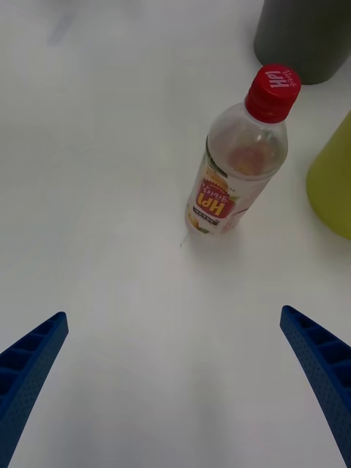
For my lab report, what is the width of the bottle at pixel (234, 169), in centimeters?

about 6.3 cm

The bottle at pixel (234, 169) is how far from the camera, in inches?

about 8.9 in

